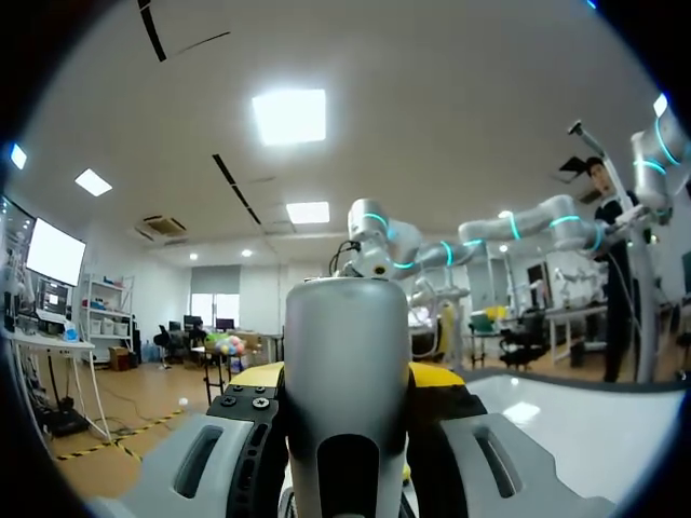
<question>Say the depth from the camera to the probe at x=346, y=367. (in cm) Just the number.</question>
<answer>7.1</answer>
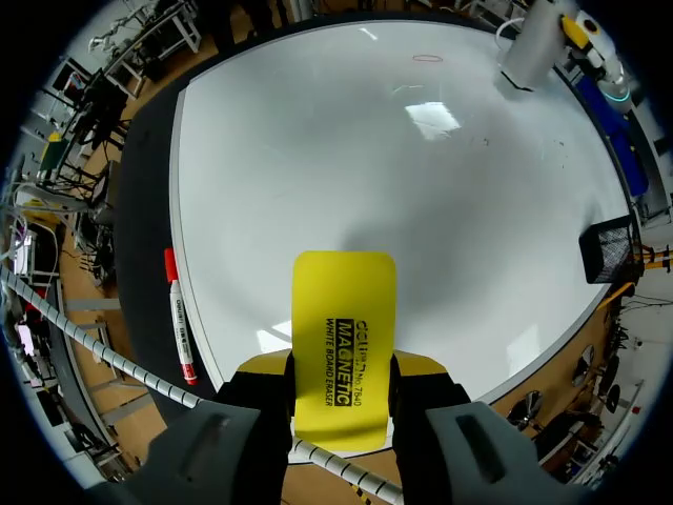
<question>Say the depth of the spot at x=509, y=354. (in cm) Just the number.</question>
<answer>16.6</answer>
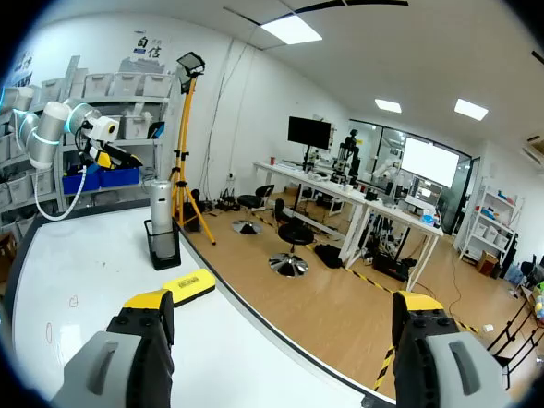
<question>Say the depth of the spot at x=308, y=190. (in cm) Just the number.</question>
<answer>387.6</answer>
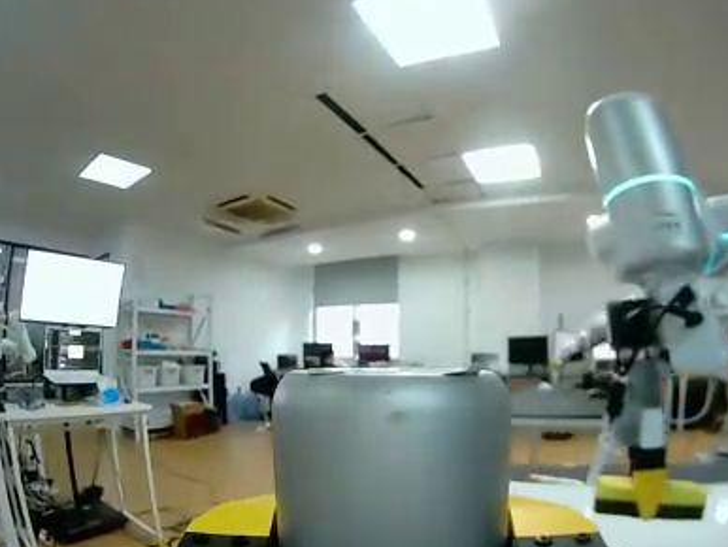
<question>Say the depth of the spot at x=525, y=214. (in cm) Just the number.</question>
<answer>426.4</answer>
